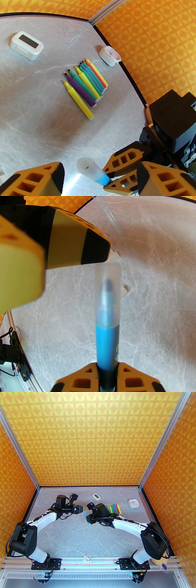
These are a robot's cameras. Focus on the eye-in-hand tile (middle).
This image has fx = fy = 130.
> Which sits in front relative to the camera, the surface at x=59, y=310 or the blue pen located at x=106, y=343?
the blue pen located at x=106, y=343
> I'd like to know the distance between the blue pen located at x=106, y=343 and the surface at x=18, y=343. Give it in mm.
426 mm
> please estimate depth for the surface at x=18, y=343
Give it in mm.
355 mm
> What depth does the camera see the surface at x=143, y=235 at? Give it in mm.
263 mm
